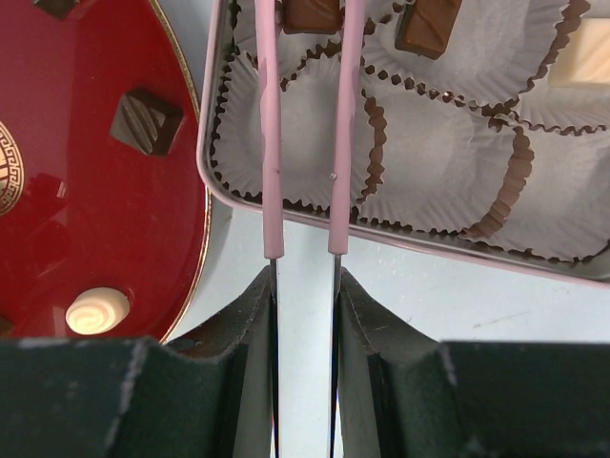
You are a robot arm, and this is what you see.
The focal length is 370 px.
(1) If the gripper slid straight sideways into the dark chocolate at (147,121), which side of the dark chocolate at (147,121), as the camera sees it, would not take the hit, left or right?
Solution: left
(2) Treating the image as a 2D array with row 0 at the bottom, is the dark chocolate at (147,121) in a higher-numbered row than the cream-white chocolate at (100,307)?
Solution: yes
